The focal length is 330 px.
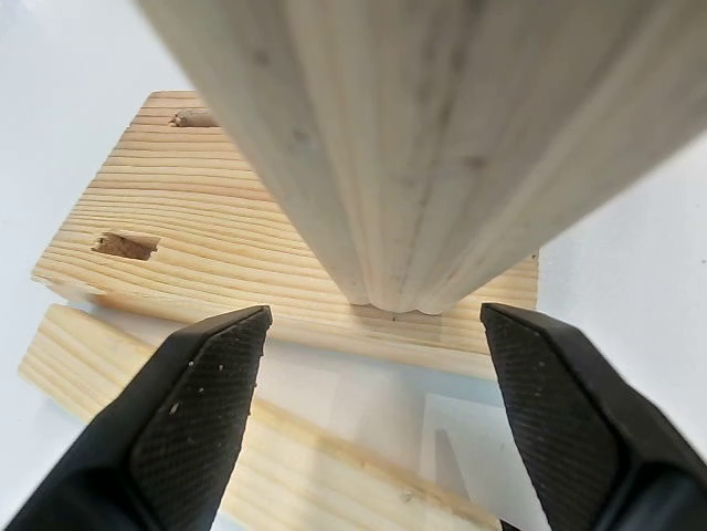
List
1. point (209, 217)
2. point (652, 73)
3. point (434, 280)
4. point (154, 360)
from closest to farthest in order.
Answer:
point (652, 73) → point (154, 360) → point (434, 280) → point (209, 217)

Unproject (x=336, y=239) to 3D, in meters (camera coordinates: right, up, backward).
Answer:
(-0.006, 0.010, -0.070)

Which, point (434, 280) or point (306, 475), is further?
point (306, 475)

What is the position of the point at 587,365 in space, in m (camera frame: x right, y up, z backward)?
(0.040, -0.014, -0.061)

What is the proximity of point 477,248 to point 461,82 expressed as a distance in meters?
0.037

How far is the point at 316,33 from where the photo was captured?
3.2cm

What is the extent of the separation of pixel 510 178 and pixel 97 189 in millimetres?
210

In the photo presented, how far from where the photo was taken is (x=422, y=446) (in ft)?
0.416

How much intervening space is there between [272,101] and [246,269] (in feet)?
0.347

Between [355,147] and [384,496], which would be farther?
[384,496]

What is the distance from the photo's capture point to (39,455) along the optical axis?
0.145m

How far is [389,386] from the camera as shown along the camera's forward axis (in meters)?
0.136

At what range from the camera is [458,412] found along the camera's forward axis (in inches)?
5.09

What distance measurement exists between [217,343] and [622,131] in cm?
7.5

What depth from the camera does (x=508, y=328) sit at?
8.2 cm

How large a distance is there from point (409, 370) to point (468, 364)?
0.027 meters

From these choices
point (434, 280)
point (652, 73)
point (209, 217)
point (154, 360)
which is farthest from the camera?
point (209, 217)

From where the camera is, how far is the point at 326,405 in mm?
135

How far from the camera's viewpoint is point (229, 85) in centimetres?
4.0

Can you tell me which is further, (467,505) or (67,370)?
(67,370)

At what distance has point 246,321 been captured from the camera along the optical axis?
0.085m

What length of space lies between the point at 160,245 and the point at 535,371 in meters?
0.157

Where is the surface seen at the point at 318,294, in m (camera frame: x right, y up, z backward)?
(-0.018, -0.002, -0.128)
